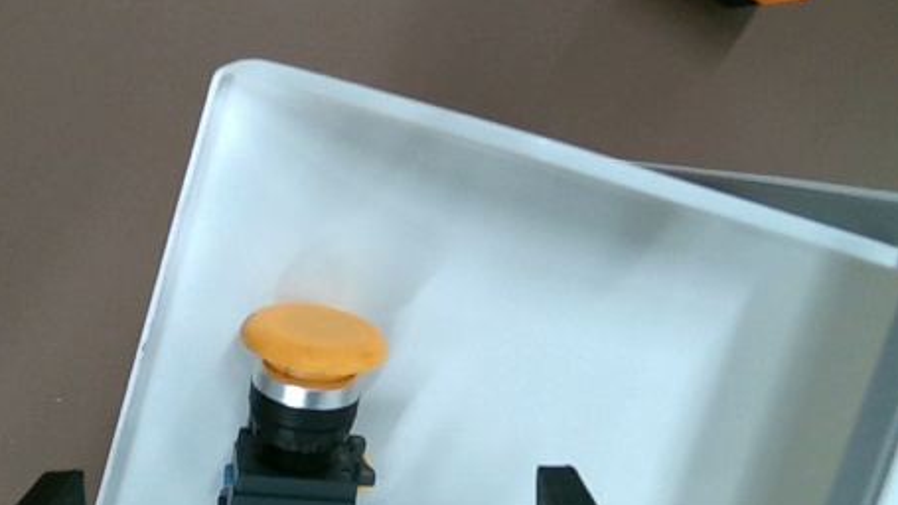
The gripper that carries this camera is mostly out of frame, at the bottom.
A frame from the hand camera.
camera range to the button at 299,448 - 198 mm
lateral gap from the fingertips to the button at 299,448 - 5 mm left
